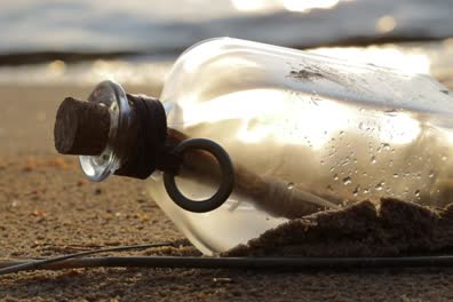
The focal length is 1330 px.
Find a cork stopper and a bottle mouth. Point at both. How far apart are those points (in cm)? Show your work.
Cork stopper: at (81, 127), depth ≈ 43.4 cm
Bottle mouth: at (117, 122), depth ≈ 44.1 cm
Offset across the image ≈ 1.1 cm
Depth offset = 44.1 - 43.4 = 0.7 cm
Distance = √(offset across the image² + depth offset²) = √(1.1² + 0.7²) = 1.3 cm
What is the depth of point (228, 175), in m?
0.435
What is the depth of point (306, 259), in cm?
45.1
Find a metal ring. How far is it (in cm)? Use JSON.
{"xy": [224, 180], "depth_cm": 43.6}
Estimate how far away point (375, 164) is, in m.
0.477
